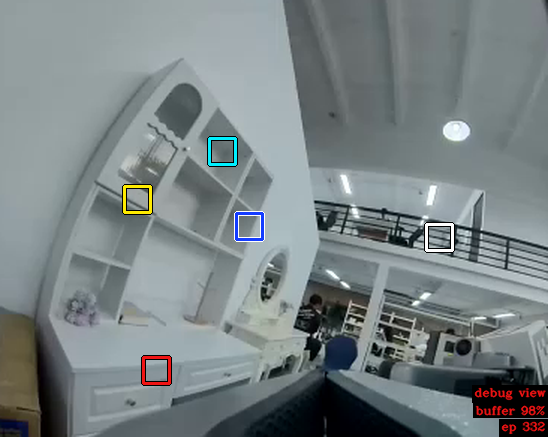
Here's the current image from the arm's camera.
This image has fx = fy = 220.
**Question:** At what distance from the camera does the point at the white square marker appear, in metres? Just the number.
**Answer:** 4.43

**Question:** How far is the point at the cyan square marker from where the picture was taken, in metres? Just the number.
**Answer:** 1.55

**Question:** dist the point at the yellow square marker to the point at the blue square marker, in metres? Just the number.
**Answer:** 0.83

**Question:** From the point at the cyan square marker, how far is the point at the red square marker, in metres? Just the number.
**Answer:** 1.31

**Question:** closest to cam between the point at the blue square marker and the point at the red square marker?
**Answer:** point at the red square marker

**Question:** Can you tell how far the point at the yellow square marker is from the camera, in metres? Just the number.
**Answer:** 0.90

